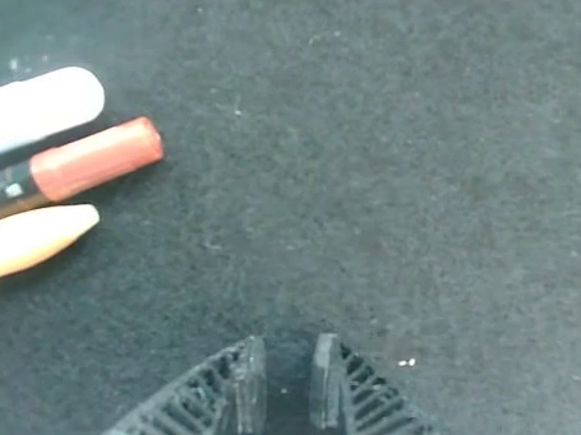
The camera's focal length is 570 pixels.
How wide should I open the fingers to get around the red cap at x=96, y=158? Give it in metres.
0.01
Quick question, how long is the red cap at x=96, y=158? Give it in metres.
0.03
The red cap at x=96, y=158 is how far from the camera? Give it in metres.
0.13
